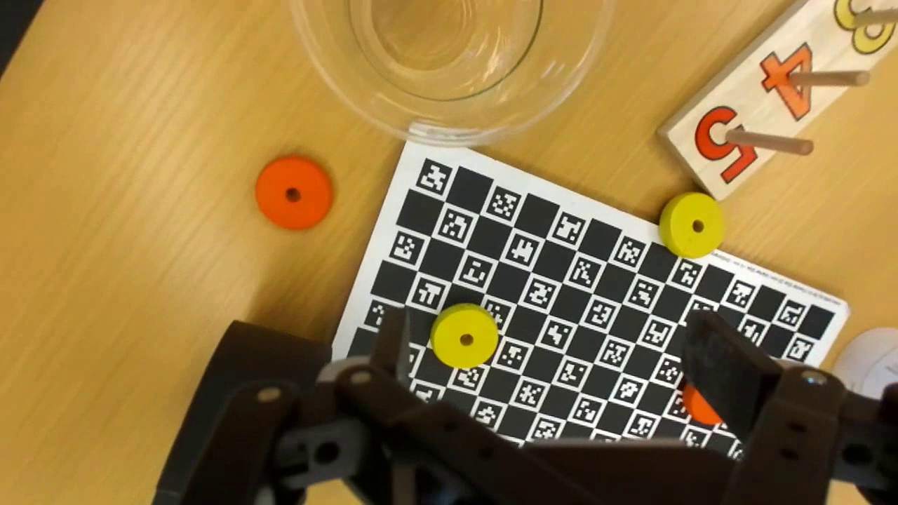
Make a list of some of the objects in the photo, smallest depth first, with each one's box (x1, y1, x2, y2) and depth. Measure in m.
1. clear glass bowl: [288, 0, 614, 147], 0.256 m
2. orange wooden ring: [255, 156, 333, 230], 0.259 m
3. wooden number peg board: [659, 0, 898, 200], 0.270 m
4. yellow wooden ring: [659, 192, 725, 258], 0.283 m
5. yellow wooden ring: [431, 304, 499, 369], 0.285 m
6. black white checkerboard: [334, 144, 848, 455], 0.294 m
7. white round object: [832, 328, 898, 399], 0.333 m

